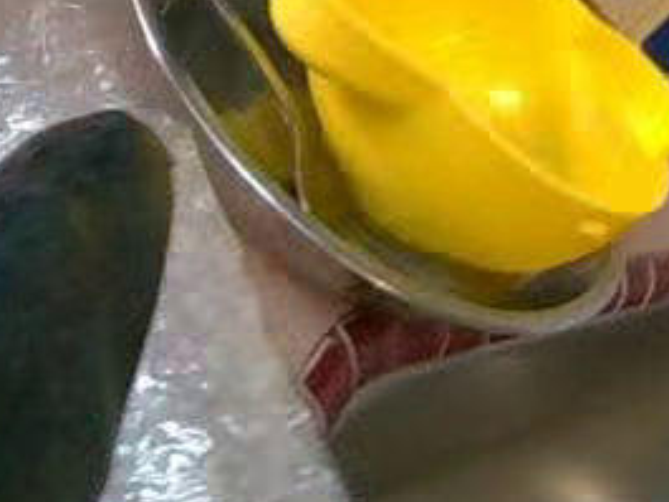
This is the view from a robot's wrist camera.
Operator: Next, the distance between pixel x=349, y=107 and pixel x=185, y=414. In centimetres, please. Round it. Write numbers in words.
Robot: Ten centimetres
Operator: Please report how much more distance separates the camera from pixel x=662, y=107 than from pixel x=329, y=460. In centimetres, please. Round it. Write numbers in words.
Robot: Thirteen centimetres
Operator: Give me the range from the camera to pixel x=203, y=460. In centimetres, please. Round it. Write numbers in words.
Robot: Fifteen centimetres
